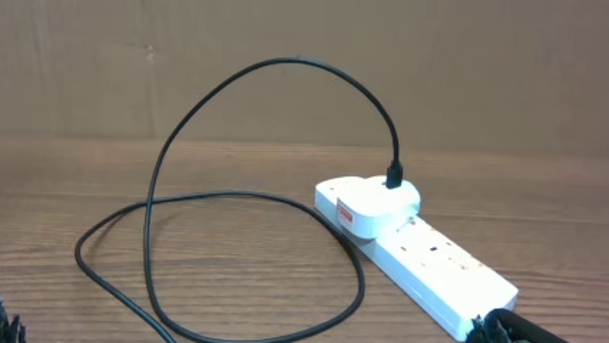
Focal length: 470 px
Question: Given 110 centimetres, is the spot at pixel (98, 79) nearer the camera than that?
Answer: Yes

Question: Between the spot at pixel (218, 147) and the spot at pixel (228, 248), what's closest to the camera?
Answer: The spot at pixel (228, 248)

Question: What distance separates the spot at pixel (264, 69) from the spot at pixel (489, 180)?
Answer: 30 centimetres

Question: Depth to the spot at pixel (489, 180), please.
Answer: 57 centimetres

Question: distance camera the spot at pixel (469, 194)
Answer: 53 centimetres

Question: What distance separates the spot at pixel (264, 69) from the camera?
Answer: 59 centimetres

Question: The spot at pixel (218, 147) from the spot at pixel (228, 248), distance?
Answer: 22 centimetres

